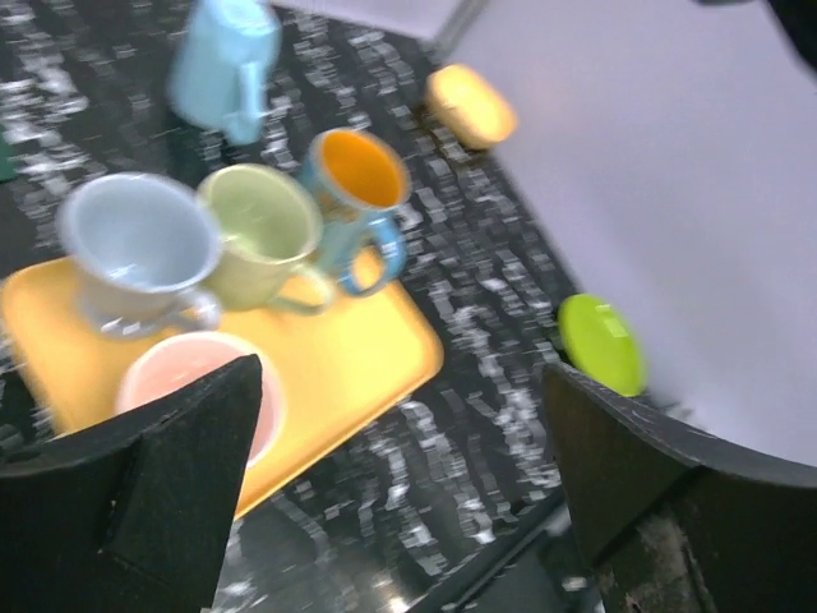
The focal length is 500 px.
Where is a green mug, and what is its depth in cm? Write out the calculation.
Pixel: (271, 224)
Opposite edges: (260, 165), (270, 305)
Span in pixels = sqrt((270 - 260)**2 + (305 - 165)**2) = 140 px
True span ~ 11.3 cm
Depth = focal length * true span / span in pixels = 500 * 11.3 / 140 = 40.4 cm
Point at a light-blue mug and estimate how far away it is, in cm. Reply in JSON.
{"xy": [227, 51], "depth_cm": 43.5}
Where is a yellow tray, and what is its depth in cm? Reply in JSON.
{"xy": [350, 360], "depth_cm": 45.1}
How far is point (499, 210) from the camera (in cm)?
72.0
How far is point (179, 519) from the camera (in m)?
0.095
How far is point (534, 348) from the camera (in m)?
0.610
